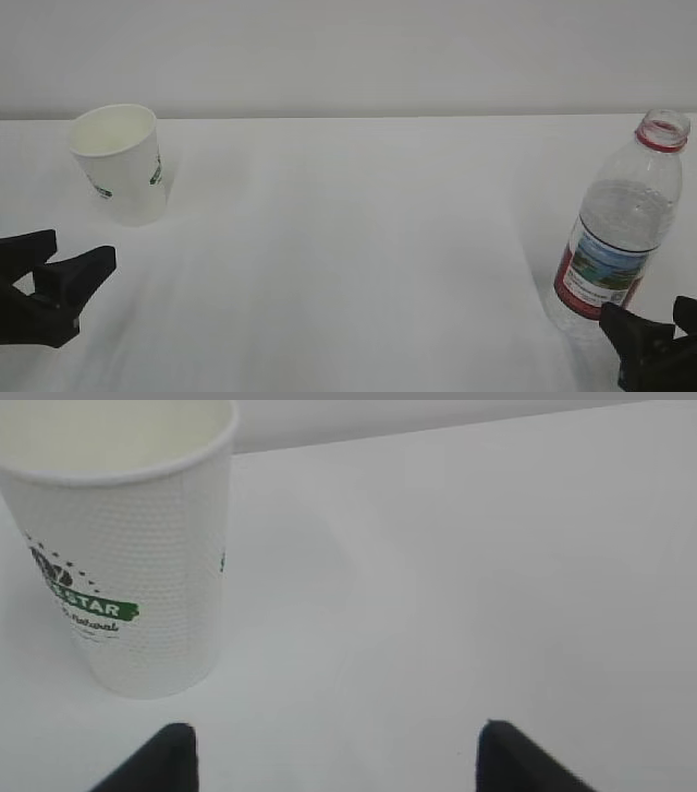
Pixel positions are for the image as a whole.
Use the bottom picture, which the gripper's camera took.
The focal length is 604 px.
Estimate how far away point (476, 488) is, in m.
0.415
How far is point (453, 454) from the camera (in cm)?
45.3
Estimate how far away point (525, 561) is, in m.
0.355
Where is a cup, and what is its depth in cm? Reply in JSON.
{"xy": [118, 530], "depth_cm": 19.3}
